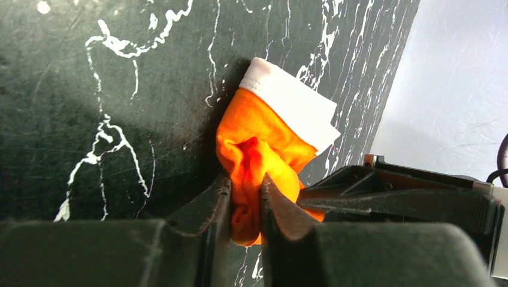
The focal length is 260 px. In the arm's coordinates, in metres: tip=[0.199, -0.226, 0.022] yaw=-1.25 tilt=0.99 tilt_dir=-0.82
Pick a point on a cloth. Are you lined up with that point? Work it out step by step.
Cloth: at (275, 131)
Spot straight below the gripper: (227, 169)
Offset right in the image ≈ 0.014 m
Offset up in the image ≈ 0.027 m
Image right, in the arm's axes = (cos(yaw), sin(yaw)) = (cos(-1.25), sin(-1.25)) = (0.315, -0.949)
Image up, in the arm's axes = (-sin(yaw), cos(yaw)) = (0.949, 0.315)
Move = offset right * image right + offset up * image up = 0.014 * (0.315, -0.949) + 0.027 * (0.949, 0.315) = (0.030, -0.005) m
Goal = tip + move = (0.199, -0.226) + (0.030, -0.005) = (0.229, -0.231) m
Distance to move = sqrt(0.030^2 + (-0.005)^2) = 0.030 m
Lined up (within 0.02 m)? 0.030 >= 0.02, so no
